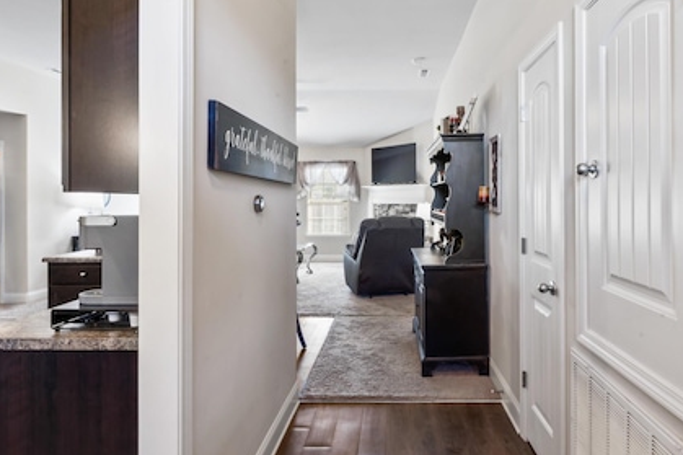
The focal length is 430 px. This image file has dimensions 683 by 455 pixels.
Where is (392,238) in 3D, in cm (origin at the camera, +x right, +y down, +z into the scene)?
(70, 13, 576)

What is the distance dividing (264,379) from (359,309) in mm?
3116

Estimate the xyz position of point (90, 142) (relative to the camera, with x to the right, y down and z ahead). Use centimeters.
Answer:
(-83, -29, 152)

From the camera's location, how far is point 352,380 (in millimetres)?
3173

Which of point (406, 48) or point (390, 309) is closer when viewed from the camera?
point (406, 48)

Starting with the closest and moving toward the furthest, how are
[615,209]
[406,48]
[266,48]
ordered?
[615,209]
[266,48]
[406,48]

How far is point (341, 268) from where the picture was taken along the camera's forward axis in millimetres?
8718

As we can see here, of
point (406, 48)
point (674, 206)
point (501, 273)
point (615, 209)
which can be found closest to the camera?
point (674, 206)

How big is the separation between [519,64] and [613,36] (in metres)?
1.06

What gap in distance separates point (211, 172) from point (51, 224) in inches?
214

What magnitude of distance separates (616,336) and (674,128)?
2.18 feet

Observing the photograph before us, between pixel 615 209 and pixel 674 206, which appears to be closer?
pixel 674 206

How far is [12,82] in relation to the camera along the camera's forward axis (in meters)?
5.30

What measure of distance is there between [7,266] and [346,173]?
19.6ft

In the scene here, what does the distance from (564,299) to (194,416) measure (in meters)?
1.43

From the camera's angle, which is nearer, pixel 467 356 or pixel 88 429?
pixel 88 429

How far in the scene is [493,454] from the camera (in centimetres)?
228

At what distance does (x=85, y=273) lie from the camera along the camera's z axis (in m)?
3.79

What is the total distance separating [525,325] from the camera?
2.29m

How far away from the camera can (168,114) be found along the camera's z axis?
1.33 meters

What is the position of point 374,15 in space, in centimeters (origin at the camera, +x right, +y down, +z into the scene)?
(30, -189, 365)

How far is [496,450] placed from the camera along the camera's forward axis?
2.31 m

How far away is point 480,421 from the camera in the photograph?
2598mm
